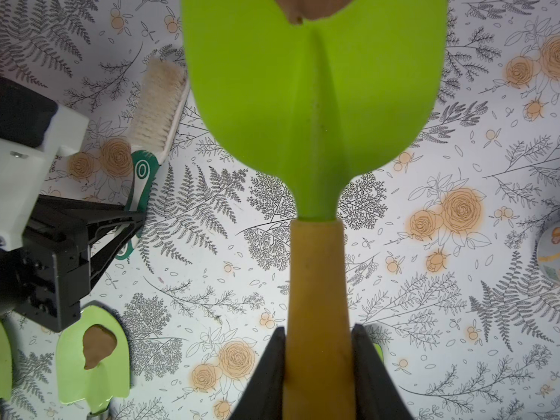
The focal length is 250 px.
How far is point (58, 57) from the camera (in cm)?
26.5
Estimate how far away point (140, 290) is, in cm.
27.2
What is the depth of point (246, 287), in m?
0.27
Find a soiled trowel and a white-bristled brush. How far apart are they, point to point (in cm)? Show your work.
Soiled trowel: at (99, 383), depth ≈ 27.3 cm
White-bristled brush: at (166, 84), depth ≈ 26.1 cm
Offset across the image ≈ 30.8 cm
Depth offset = 27.3 - 26.1 = 1.2 cm
Total distance = √(offset across the image² + depth offset²) = √(30.8² + 1.2²) = 30.8 cm
